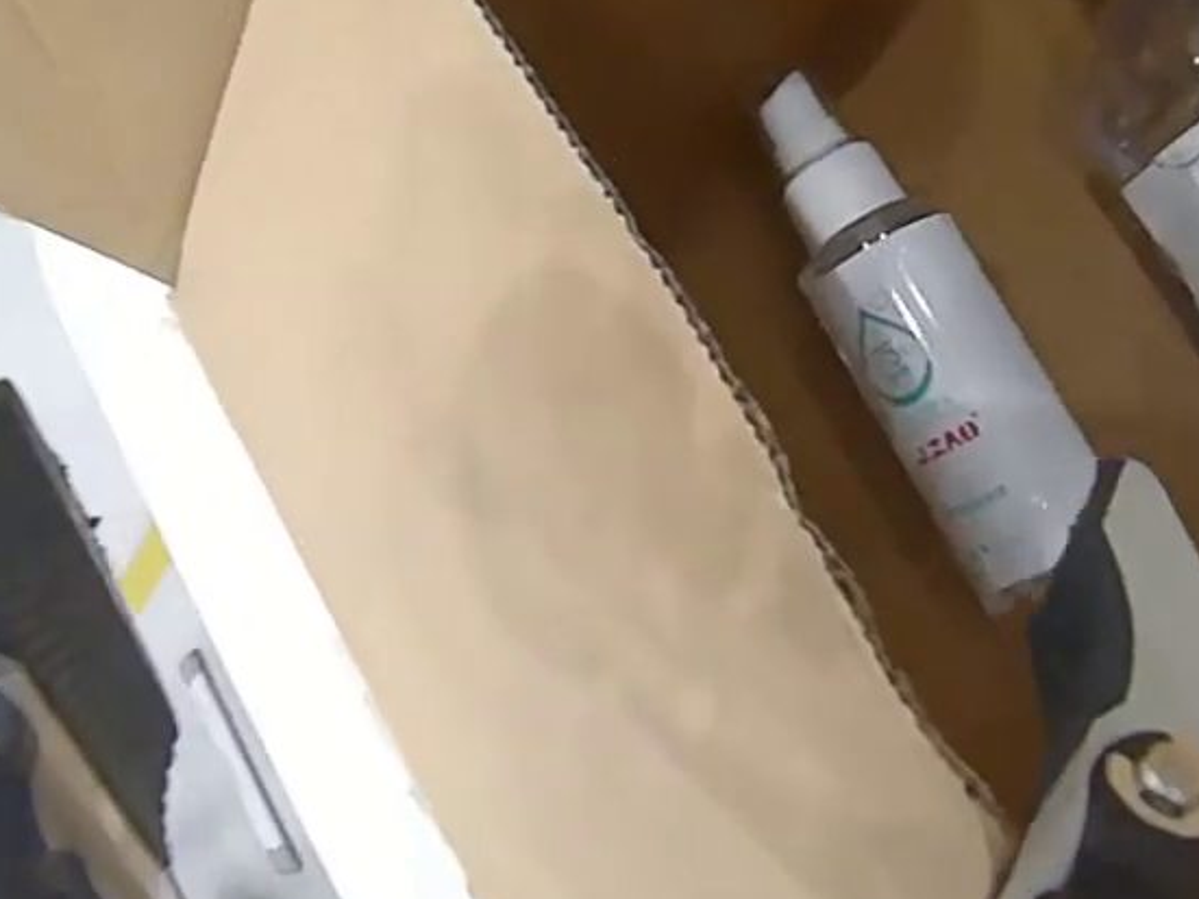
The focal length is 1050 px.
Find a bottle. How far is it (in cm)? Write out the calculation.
Position in the image: (995, 456)
Edges: (851, 372), (994, 289)
Span in the image = sqrt((994 - 851)^2 + (372 - 289)^2) = 165 px
True span ≈ 3.7 cm
Distance from the camera = focal length * true span / span in the image = 1050 * 3.7 / 165 = 23.5 cm
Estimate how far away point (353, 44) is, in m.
0.144
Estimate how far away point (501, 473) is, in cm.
14.8
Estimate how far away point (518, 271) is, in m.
0.134
